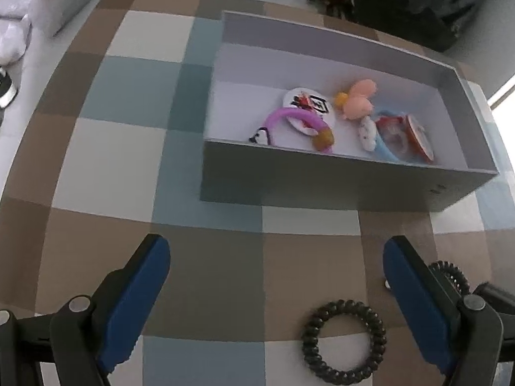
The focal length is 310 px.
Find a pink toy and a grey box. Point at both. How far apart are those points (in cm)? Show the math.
Pink toy: pixel (354, 104), depth ≈ 22.0 cm
Grey box: pixel (265, 56), depth ≈ 20.4 cm
Offset in the image plane ≈ 7.2 cm
Depth offset = 22.0 - 20.4 = 1.6 cm
Straight-line distance = √(offset in the image plane² + depth offset²) = √(7.2² + 1.6²) = 7.4 cm
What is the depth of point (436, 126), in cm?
23.0
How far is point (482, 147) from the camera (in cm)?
18.0
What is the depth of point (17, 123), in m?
0.568
